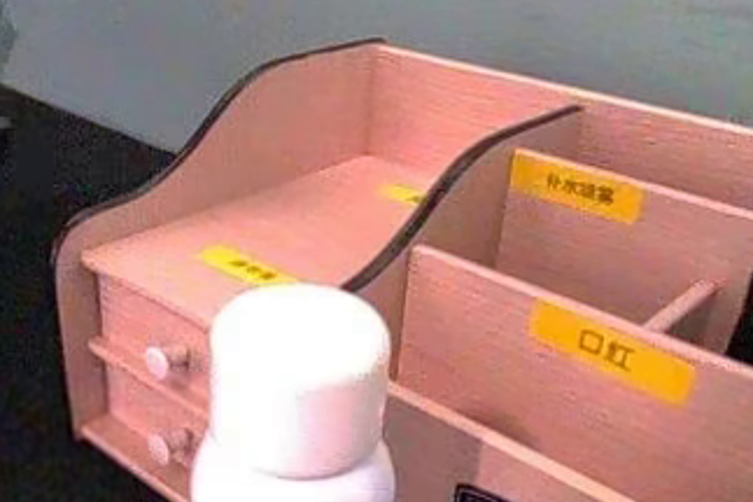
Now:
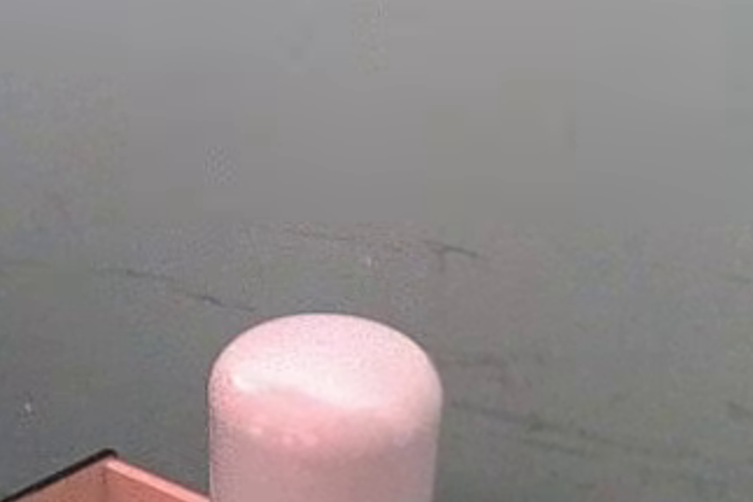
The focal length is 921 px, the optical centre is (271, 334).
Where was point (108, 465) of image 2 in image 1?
[377, 47]
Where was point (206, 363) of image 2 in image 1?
[445, 0]
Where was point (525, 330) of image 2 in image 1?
out of view
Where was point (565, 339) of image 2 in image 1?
out of view
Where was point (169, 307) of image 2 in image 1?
out of view
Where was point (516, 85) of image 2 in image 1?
out of view
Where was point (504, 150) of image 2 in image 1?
out of view
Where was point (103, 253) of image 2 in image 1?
out of view
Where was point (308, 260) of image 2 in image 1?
out of view
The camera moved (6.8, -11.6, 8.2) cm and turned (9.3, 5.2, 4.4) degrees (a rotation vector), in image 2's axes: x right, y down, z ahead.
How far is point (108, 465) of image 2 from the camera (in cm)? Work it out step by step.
Match in image 1: (377, 47)
Lens distortion: small
With the camera's turn undone = (377, 47) rotated by (-9.3, -5.2, -4.4) degrees = (275, 202)
Disparity in y = 202 - 465 = -263 px
Pixels from centre = 202 - 334 = -132 px
Depth = (focal length * move down - pixels from centre * move ahead) / disparity = (921 * (-11.6) - (-132) * 8.2) / (-263) = (-10683.6 - (-1082.4)) / (-263) = -9601.2 / (-263) = 36.5 cm
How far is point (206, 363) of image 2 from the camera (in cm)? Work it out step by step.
Match in image 1: (445, 0)
Lens distortion: small
With the camera's turn undone = (445, 0) rotated by (-9.3, -5.2, -4.4) degrees = (335, 155)
Disparity in y = 155 - 363 = -208 px
Pixels from centre = 155 - 334 = -179 px
Depth = (focal length * move down - pixels from centre * move ahead) / disparity = (921 * (-11.6) - (-179) * 8.2) / (-208) = (-10683.6 - (-1467.8)) / (-208) = -9215.8 / (-208) = 44.3 cm
